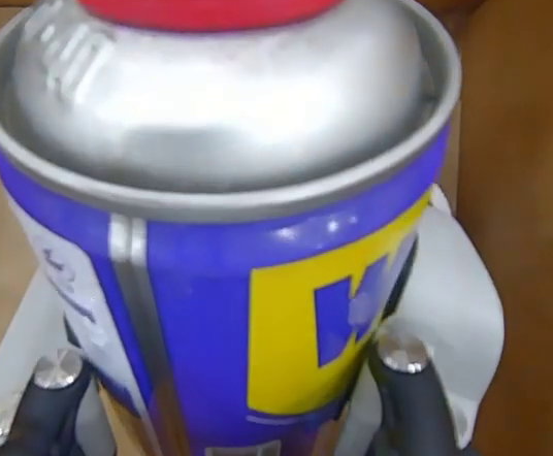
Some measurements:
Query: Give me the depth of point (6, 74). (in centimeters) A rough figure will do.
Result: The depth is 6 cm.
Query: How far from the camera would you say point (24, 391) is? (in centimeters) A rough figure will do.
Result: It's about 8 cm away.
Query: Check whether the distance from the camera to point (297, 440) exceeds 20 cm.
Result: No.
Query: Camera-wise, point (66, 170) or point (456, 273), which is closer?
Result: The closer one is point (66, 170).
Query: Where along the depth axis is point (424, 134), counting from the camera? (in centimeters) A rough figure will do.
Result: Close to 6 cm.
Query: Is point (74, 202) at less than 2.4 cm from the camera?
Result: No.
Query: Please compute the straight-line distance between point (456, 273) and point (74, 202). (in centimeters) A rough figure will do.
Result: approx 7 cm
